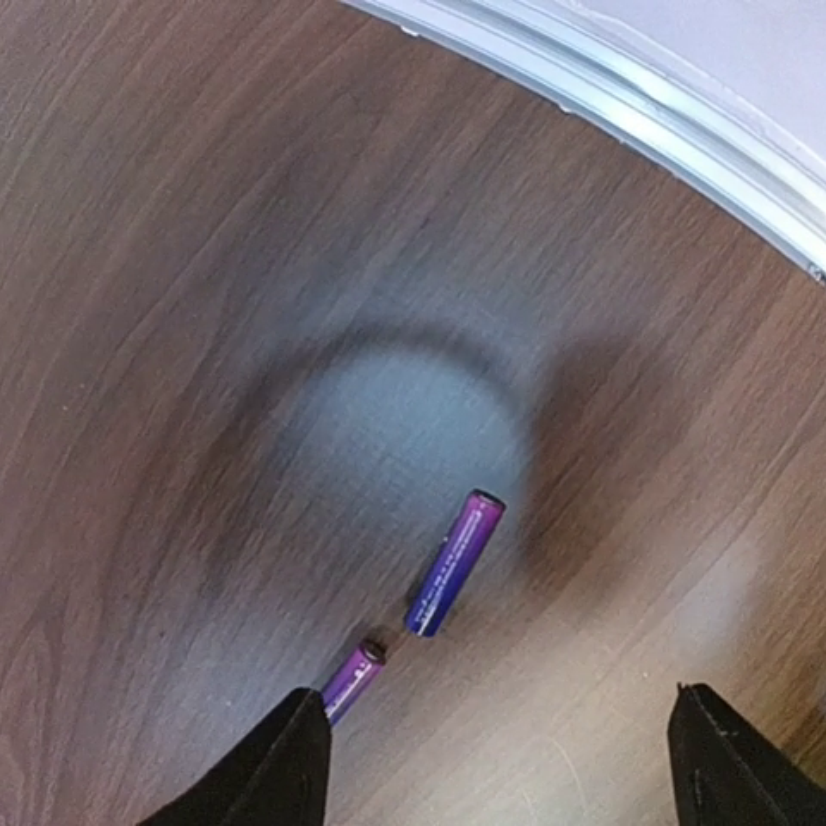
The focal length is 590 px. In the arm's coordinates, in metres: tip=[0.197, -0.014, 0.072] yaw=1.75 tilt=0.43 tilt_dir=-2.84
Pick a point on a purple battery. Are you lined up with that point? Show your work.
Purple battery: pixel (475, 523)
Spot straight below the gripper: (513, 602)
Gap right in the image ≈ -0.010 m
Gap up in the image ≈ 0.025 m
Image right, in the arm's axes = (cos(yaw), sin(yaw)) = (cos(1.75), sin(1.75)) = (-0.178, 0.984)
Image up, in the arm's axes = (-sin(yaw), cos(yaw)) = (-0.984, -0.178)
Move = gap right * image right + gap up * image up = -0.010 * (-0.178, 0.984) + 0.025 * (-0.984, -0.178) = (-0.023, -0.014) m
New position = tip + move = (0.197, -0.014) + (-0.023, -0.014) = (0.174, -0.028) m
Distance to move = sqrt((-0.023)^2 + (-0.014)^2) = 0.027 m
Lined up (within 0.02 m)? 0.027 >= 0.02, so no
